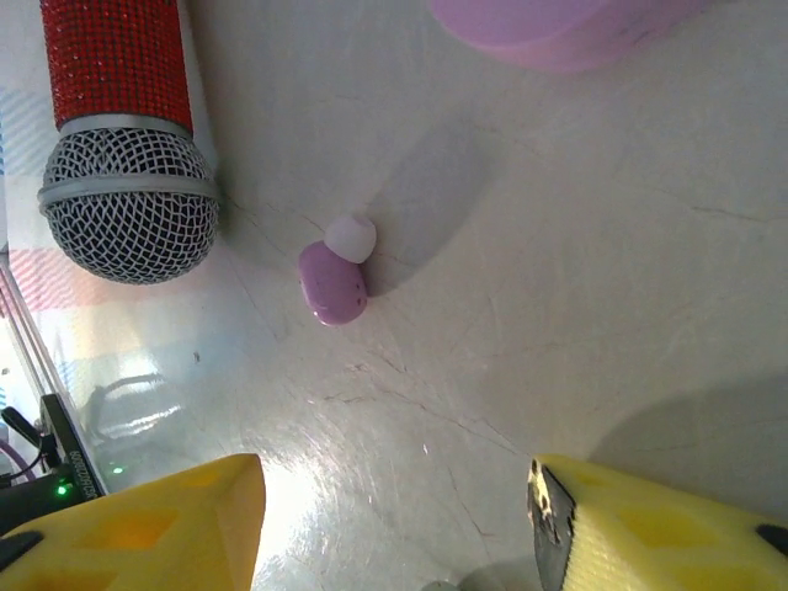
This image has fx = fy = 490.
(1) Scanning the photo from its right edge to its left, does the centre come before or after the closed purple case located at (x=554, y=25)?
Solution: after
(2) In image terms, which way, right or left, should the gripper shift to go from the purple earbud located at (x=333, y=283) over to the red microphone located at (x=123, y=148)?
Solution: left
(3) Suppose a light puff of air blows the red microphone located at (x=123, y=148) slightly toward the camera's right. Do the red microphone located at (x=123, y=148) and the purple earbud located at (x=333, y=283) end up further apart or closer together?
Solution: closer together
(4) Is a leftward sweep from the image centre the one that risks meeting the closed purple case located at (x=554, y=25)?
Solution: no
